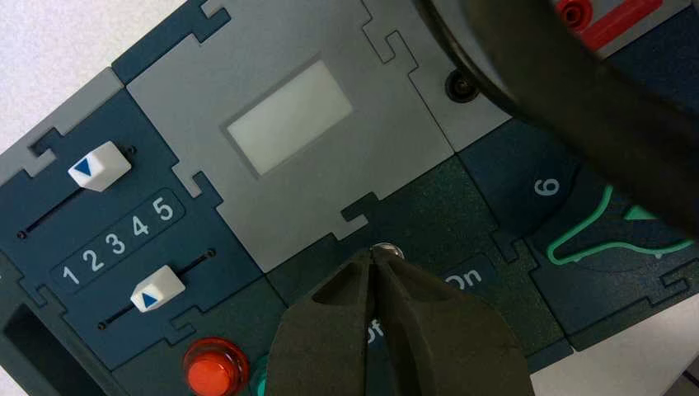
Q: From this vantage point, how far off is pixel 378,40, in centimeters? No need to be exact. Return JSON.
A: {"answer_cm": 14}
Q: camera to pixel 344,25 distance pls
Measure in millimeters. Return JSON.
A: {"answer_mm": 137}
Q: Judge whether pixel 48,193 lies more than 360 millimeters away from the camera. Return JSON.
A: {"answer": false}
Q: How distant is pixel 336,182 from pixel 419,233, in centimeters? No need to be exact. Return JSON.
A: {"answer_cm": 4}
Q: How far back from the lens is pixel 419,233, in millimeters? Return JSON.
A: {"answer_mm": 154}
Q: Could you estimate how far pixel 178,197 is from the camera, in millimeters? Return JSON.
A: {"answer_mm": 156}
